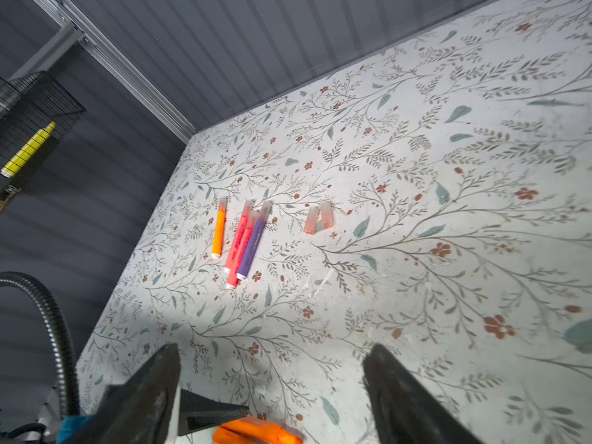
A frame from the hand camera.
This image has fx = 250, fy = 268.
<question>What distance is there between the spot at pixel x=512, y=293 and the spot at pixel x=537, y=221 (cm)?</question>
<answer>approx. 6.9 centimetres</answer>
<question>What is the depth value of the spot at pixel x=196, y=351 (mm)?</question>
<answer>approx. 372 millimetres</answer>
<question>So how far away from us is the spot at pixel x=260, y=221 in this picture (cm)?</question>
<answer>approx. 42.5 centimetres</answer>
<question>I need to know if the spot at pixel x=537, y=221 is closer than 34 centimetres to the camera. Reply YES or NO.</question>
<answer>YES</answer>
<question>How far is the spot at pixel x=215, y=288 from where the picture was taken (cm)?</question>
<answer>approx. 41.6 centimetres</answer>
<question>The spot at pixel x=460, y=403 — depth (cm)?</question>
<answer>approx. 21.7 centimetres</answer>
